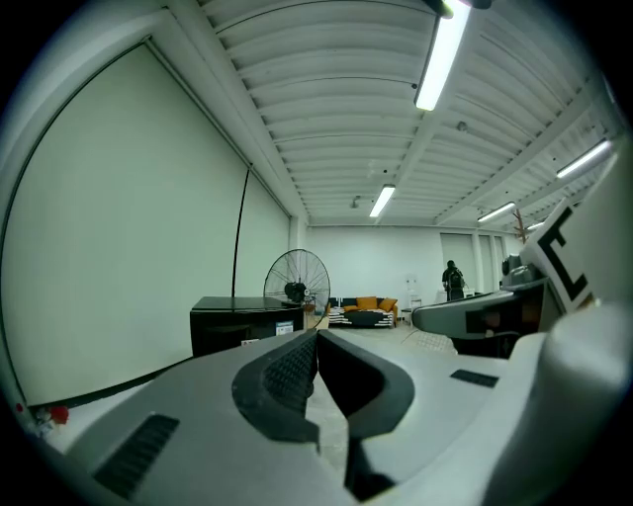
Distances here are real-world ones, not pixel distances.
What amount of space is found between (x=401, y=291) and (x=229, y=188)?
4.260 m

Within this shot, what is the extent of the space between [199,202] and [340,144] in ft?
6.090

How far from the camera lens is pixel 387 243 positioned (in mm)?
3881

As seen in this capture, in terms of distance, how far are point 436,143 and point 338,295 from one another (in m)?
3.766

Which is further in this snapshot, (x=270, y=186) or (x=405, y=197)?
(x=405, y=197)

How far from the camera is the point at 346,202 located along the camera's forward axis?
3297mm

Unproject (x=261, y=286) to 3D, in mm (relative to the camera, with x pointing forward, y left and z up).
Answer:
(2108, 780, -455)

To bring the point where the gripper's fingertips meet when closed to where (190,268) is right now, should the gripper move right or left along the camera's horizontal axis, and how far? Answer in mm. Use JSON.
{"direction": "left", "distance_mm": 978}

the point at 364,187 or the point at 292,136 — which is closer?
the point at 292,136

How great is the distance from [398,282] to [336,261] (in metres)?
1.763

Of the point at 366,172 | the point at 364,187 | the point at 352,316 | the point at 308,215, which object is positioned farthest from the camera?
the point at 308,215

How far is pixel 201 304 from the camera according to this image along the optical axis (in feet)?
1.471

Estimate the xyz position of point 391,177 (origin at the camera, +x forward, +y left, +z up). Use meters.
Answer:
(2.294, -1.350, 1.379)

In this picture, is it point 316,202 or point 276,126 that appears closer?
point 276,126

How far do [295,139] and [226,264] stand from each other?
5.818 ft

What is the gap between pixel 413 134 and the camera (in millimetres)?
1406

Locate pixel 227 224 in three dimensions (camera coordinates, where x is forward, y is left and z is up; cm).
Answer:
(142.3, 90.7, 32.0)

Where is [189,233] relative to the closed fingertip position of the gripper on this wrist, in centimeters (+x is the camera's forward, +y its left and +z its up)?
(85.0, 98.3, 22.2)

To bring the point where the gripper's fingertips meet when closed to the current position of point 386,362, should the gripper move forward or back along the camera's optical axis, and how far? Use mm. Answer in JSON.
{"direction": "back", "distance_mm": 52}

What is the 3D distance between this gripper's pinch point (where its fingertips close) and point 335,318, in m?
3.579

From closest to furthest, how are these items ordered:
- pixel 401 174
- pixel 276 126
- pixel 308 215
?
pixel 276 126, pixel 401 174, pixel 308 215

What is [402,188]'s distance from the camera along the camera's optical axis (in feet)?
8.289

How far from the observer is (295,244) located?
3291 millimetres

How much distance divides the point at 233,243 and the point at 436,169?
322.2cm

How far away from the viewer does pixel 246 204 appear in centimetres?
174.8

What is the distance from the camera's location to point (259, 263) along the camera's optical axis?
2.072 m

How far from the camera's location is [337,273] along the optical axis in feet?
13.103
